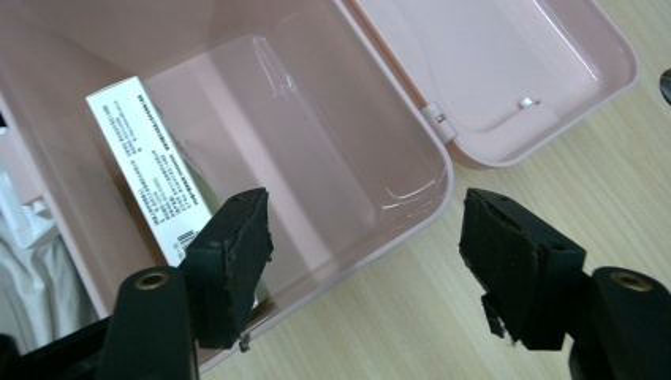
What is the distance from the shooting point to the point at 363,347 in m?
0.256

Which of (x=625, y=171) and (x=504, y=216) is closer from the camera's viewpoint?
(x=504, y=216)

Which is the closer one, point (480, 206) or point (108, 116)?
point (480, 206)

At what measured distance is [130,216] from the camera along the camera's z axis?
197 millimetres

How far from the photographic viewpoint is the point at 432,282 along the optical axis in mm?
272

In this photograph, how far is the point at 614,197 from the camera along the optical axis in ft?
1.005

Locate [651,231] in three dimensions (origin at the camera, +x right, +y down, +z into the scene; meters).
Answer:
(0.280, 0.038, 0.303)

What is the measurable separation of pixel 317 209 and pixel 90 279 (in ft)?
0.539

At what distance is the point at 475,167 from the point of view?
171mm

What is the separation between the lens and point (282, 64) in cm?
29.3

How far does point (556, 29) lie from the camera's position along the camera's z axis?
0.772 feet

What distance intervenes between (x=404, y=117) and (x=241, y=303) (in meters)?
0.123

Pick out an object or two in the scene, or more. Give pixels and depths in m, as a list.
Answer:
- white printed label (146, 167): 0.173 m

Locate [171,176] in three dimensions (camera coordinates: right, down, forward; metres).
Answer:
(-0.082, -0.007, 0.173)

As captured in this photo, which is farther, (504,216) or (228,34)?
(228,34)

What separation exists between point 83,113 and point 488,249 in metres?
0.249

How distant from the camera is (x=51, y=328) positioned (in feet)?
0.847

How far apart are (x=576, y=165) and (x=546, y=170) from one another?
0.031m
